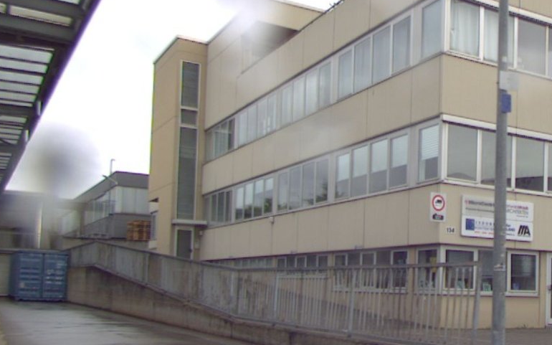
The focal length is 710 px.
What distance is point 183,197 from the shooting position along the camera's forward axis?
1469 inches

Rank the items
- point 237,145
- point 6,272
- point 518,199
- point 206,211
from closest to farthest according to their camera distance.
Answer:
point 518,199 < point 237,145 < point 206,211 < point 6,272

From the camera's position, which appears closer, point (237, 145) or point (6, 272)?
point (237, 145)

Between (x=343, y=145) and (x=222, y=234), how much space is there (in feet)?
40.3

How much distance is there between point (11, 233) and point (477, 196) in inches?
1551

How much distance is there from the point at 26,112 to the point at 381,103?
9373 mm

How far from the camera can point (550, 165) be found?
20866 millimetres

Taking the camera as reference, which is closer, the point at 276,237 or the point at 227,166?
the point at 276,237

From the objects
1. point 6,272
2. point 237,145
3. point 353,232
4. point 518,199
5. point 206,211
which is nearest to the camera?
point 518,199

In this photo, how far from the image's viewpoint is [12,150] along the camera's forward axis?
2213 cm

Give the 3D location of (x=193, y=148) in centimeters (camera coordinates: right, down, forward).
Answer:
(-404, -110, 3783)

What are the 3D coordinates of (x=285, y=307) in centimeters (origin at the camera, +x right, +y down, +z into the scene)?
(19, 242, 1330)

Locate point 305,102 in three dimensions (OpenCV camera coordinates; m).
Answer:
(1.17, -2.46, 26.82)

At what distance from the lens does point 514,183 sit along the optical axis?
1873 centimetres

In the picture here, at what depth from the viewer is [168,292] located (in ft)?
69.8

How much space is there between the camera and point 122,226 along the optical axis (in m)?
54.5

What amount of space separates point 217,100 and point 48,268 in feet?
44.3

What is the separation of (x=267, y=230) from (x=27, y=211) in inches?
1078

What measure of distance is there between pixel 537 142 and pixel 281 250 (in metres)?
10.5

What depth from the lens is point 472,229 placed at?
1796cm

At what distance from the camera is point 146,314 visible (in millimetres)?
23096

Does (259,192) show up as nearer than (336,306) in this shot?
No

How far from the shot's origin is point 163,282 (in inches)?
863
